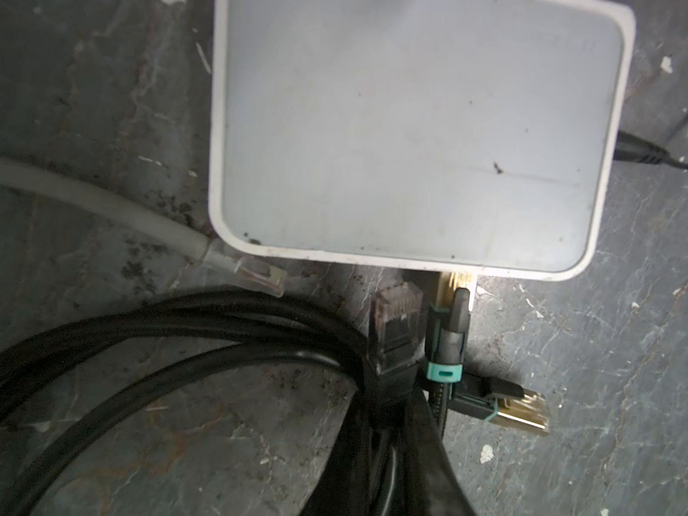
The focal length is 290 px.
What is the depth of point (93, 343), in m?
0.086
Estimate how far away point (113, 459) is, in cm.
9.5
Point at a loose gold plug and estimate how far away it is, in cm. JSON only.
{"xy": [512, 411], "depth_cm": 10.1}
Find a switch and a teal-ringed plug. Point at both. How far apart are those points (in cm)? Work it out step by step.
Switch: at (414, 133), depth ≈ 7.3 cm
Teal-ringed plug: at (447, 330), depth ≈ 8.7 cm
Difference in the image plane ≈ 5.1 cm
Depth difference = 8.7 - 7.3 = 1.4 cm
Total distance = sqrt(difference in the image plane^2 + depth difference^2) = sqrt(5.1^2 + 1.4^2) = 5.3 cm
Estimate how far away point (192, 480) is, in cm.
10.0
